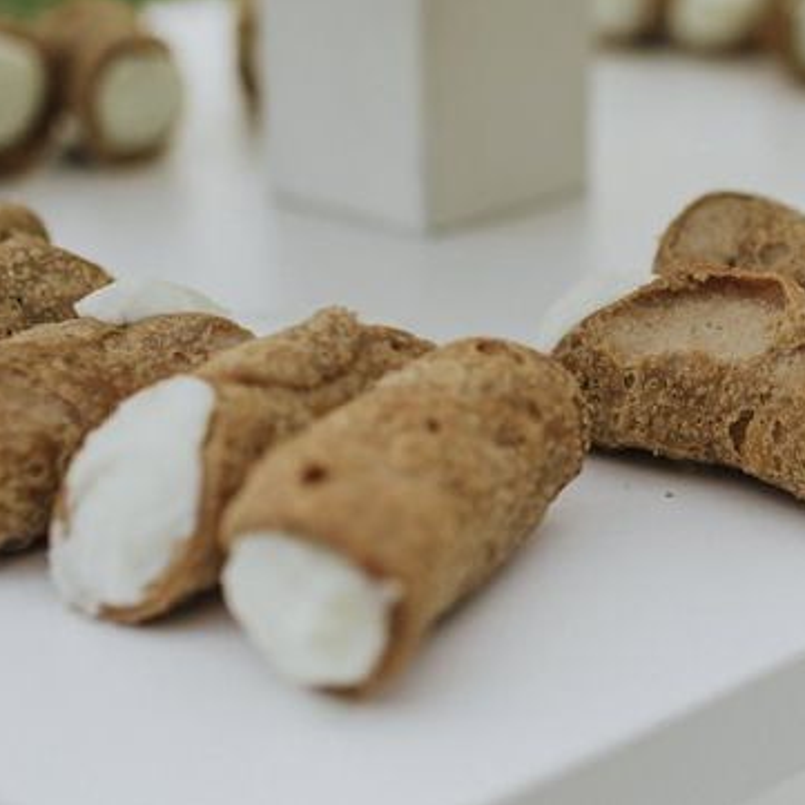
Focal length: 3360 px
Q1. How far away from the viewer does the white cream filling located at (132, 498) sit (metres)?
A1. 0.529 metres.

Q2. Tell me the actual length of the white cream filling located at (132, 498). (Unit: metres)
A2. 0.040 metres.

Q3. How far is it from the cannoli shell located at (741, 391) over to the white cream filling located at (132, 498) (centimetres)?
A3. 11.0 centimetres.

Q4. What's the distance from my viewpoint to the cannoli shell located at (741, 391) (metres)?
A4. 0.576 metres.

